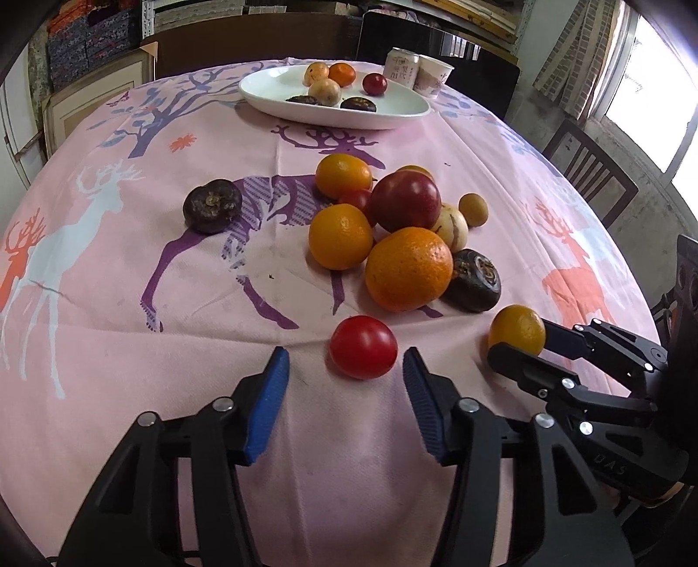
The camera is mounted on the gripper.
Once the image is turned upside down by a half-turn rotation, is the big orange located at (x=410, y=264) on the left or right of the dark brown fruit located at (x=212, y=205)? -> left
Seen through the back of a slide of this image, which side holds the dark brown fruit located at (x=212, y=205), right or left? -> right
